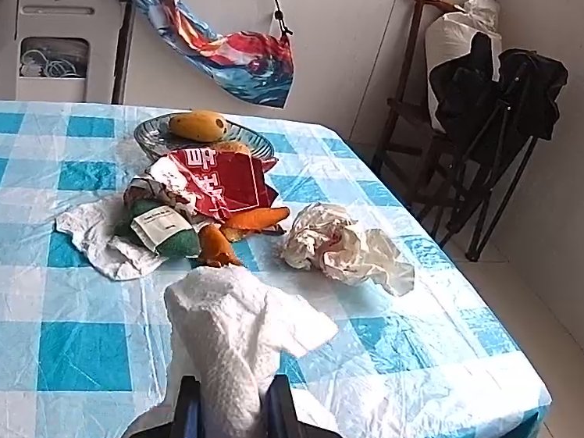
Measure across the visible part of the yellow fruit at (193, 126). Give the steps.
True size ≈ 6.6 cm
Edges: (169, 126), (227, 126)
Size in the image = 227 − 169 = 58 px
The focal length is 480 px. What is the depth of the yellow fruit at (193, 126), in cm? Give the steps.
Depth = focal length × true size / size in the image = 480 × 6.6 / 58 = 54.6 cm
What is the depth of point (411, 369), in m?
0.320
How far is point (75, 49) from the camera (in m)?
1.186
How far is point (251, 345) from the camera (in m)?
0.121
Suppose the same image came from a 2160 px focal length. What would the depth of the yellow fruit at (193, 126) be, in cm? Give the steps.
Depth = focal length × true size / size in the image = 2160 × 6.6 / 58 = 245.8 cm
